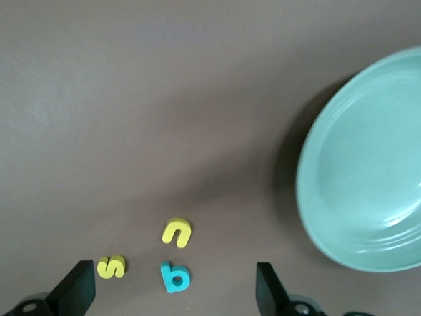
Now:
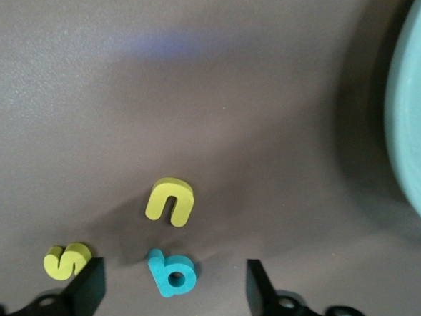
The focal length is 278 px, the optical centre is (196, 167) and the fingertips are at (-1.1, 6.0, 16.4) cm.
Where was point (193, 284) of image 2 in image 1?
[187, 285]
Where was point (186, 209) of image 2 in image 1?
[186, 237]
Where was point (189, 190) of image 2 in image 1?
[188, 226]
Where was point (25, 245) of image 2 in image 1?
[86, 255]
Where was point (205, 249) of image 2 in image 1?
[196, 263]
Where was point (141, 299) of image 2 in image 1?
[153, 293]
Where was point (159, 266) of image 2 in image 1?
[167, 272]
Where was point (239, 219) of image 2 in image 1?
[218, 245]
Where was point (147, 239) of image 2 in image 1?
[161, 254]
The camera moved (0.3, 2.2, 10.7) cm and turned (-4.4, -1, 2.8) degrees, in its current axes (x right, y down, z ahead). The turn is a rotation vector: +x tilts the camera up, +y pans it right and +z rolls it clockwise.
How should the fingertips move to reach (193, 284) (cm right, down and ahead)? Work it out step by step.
In image 1: (187, 285)
Lens distortion: small
Corrected for the turn = (187, 285) rotated by (4.4, 1, -2.8) degrees = (197, 261)
Shift in y = 261 - 284 = -23 px
Pixels from centre = 261 - 167 = 94 px
Depth = (focal length * move down - pixels from centre * move ahead) / shift = (278 * 2.2 - 94 * 10.7) / (-23) = (611.6 - 1005.8) / (-23) = -394.2 / (-23) = 17.1 cm
Right of the camera = (x - centre x) * depth / focal length = (193 - 196) * 17.1 / 278 = -0.2 cm
Down from the camera = (y - centre y) * depth / focal length = (284 - 167) * 17.1 / 278 = 7.2 cm
Offset = (right, down, depth) - fingertips = (-0.2, 7.2, 17.1) - (-1.1, 6.0, 16.4) = (0.9, 1.2, 0.7) cm
Between the fingers? maybe
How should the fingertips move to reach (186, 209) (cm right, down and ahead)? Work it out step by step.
In image 1: (186, 237)
Lens distortion: small
Corrected for the turn = (186, 237) rotated by (4.4, 1, -2.8) degrees = (194, 215)
Shift in x = 194 - 186 = 8 px, too small to triangulate
Depth: about 15.0 cm
Right of the camera = (x - centre x) * depth / focal length = (186 - 196) * 15.0 / 278 = -0.5 cm
Down from the camera = (y - centre y) * depth / focal length = (209 - 167) * 15.0 / 278 = 2.3 cm
Offset = (right, down, depth) - fingertips = (-0.5, 2.3, 15.0) - (-1.1, 6.0, 16.4) = (0.6, -3.7, -1.4) cm
Between the fingers? no
